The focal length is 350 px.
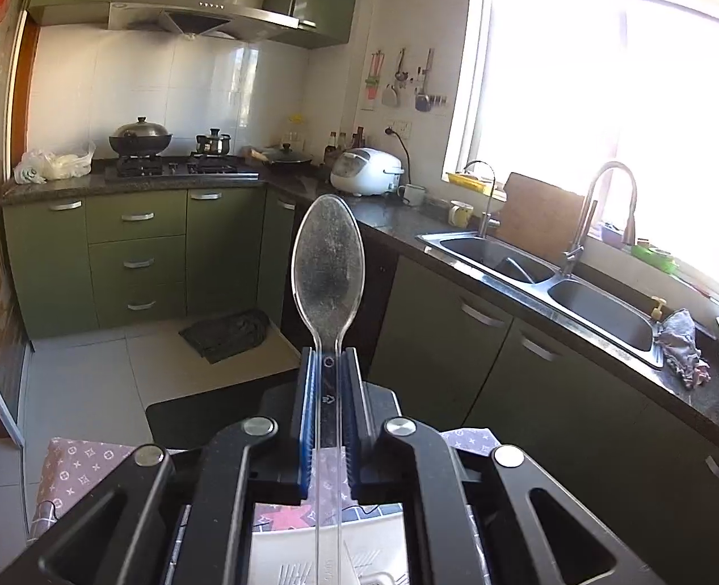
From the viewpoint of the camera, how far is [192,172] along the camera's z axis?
140.4cm

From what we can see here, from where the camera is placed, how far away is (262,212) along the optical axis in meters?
1.64

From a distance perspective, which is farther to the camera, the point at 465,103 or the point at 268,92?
the point at 268,92

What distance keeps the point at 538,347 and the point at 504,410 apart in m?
0.21

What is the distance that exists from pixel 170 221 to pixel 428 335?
1178 millimetres

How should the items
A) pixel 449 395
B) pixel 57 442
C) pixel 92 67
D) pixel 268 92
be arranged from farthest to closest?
pixel 268 92
pixel 92 67
pixel 449 395
pixel 57 442

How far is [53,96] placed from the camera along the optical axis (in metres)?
1.04

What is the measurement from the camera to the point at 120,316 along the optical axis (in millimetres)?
1389

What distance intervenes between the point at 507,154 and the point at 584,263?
59.7 centimetres

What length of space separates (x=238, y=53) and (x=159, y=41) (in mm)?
486

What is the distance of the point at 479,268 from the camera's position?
90.8cm

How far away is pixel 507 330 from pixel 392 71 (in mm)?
1467

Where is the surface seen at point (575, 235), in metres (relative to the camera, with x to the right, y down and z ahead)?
(0.719, -0.176, 0.987)

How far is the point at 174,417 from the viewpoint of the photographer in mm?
1162

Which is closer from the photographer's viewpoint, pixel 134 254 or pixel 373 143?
pixel 134 254

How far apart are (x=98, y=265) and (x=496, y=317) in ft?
5.04

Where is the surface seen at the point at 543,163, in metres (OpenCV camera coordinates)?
(0.781, -0.521, 1.243)

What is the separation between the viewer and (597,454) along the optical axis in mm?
617

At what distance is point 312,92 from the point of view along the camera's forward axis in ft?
6.32

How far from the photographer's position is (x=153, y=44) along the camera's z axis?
127.1 cm

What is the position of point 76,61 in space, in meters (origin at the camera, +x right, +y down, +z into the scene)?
(-1.422, -1.176, 1.032)

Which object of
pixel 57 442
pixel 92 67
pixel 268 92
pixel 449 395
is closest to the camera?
pixel 57 442

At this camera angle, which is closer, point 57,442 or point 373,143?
point 57,442
